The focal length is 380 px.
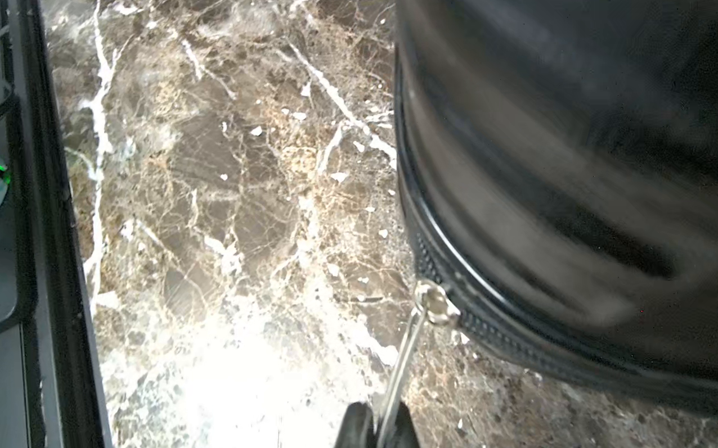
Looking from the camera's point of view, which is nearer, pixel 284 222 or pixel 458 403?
pixel 458 403

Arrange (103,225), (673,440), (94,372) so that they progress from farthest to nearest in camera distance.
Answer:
(103,225)
(94,372)
(673,440)

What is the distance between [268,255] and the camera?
221 millimetres

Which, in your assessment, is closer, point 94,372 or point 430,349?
point 430,349

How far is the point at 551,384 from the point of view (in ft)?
0.568

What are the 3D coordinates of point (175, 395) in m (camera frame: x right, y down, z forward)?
(-0.095, 0.082, 0.203)

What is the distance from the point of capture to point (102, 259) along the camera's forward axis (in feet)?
0.790

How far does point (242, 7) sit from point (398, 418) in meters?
0.320

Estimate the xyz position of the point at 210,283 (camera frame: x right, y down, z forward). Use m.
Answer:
(-0.085, 0.031, 0.222)

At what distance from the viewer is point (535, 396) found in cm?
17.3

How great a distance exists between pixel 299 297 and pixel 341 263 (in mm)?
29

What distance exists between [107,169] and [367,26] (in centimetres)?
20.8

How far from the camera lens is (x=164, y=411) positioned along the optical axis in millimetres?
201

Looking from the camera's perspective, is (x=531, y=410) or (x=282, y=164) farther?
(x=282, y=164)

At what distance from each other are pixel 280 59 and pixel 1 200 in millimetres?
206

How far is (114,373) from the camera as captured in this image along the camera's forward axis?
21.3 centimetres

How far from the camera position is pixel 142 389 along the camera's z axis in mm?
207

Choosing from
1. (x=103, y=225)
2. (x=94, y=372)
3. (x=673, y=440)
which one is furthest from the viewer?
(x=103, y=225)

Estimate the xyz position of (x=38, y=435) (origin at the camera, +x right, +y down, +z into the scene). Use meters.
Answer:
(-0.165, 0.101, 0.206)

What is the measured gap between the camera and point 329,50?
27.2cm

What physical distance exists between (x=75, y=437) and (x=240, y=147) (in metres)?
0.171

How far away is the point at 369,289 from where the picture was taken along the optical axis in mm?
203

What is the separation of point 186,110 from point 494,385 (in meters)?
0.257
